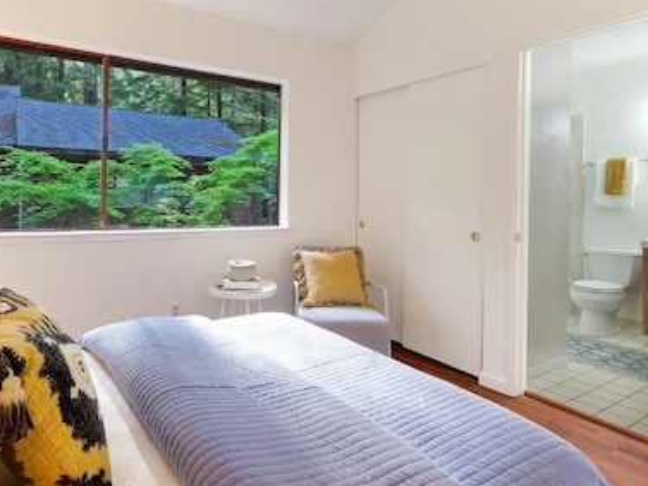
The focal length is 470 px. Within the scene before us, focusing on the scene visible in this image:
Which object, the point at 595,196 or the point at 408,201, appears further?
the point at 595,196

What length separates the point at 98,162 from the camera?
2.86 metres

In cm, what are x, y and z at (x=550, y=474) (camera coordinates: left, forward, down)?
(-48, 111, 49)

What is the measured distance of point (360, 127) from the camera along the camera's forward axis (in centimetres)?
383

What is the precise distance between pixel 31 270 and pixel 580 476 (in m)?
2.65

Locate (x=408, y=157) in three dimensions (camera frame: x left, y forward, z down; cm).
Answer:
(-59, 341, -64)

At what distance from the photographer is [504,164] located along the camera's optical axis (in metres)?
2.81

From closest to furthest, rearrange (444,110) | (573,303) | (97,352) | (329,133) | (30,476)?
(30,476) → (97,352) → (444,110) → (329,133) → (573,303)

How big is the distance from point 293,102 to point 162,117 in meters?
0.99

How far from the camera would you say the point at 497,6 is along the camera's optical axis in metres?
2.74

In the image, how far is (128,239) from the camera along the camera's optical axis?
9.39 feet

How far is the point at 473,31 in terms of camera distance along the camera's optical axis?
9.45 feet

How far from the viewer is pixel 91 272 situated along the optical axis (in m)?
2.74

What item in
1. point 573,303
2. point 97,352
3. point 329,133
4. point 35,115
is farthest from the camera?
point 573,303

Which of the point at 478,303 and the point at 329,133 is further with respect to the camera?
the point at 329,133

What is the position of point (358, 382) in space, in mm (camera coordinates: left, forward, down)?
(-94, 1464, 407)

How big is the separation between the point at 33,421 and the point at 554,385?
3.05m

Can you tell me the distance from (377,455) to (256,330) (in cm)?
93

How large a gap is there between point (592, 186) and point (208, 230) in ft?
11.6

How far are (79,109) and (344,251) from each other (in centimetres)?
199

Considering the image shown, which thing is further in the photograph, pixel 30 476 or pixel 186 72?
pixel 186 72

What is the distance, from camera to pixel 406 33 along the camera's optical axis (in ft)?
10.8

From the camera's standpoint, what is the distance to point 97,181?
286cm
